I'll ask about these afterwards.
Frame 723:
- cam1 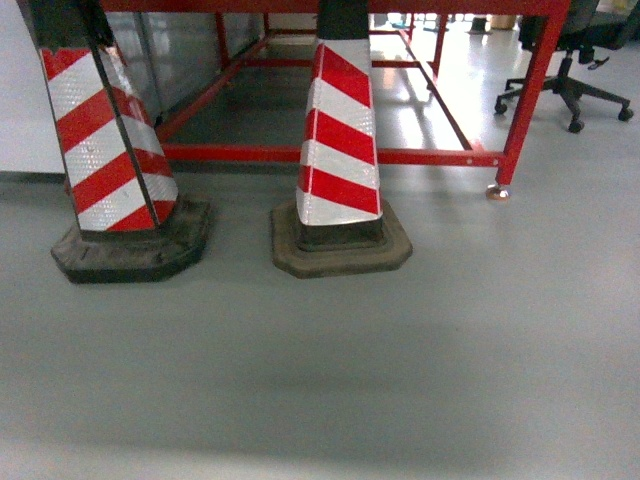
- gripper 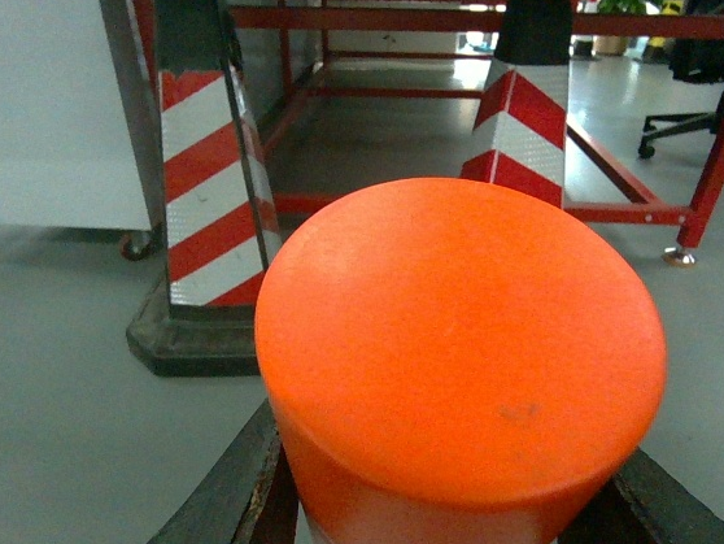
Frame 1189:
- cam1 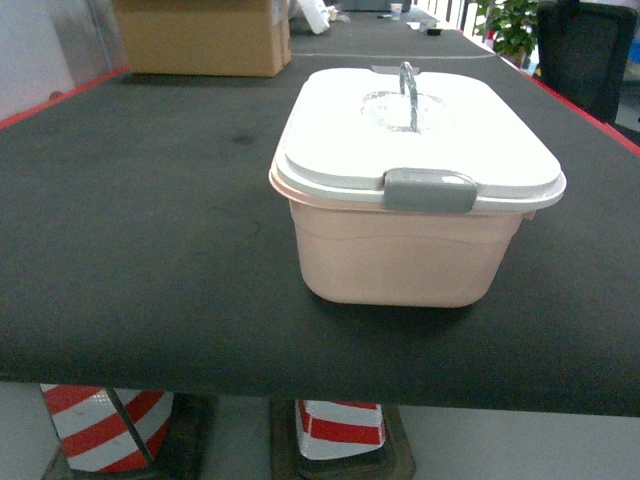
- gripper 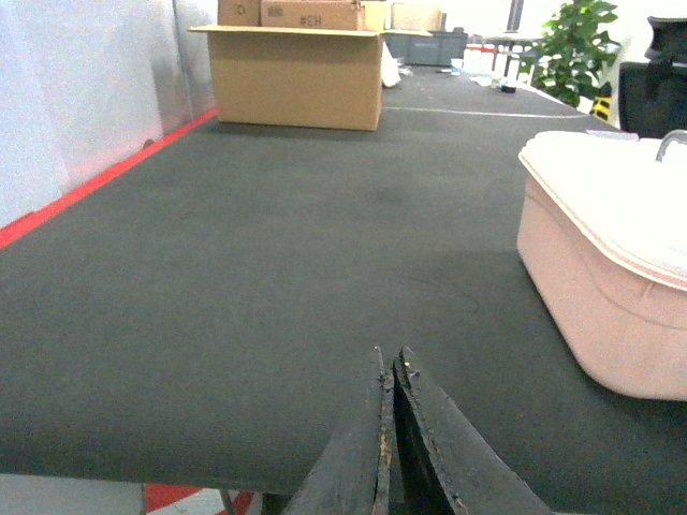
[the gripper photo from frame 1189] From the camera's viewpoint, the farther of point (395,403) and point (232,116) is point (232,116).
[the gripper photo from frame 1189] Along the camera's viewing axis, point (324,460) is 67 mm out.
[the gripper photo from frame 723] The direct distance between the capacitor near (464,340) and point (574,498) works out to 23 mm.
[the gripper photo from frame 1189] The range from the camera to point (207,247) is 607 mm.
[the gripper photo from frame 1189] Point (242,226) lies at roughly 665 mm from the camera.
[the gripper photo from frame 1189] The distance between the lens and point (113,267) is 554 mm.
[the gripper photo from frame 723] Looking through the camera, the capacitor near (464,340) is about 60 mm away.
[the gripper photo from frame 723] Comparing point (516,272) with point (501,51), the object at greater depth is point (501,51).
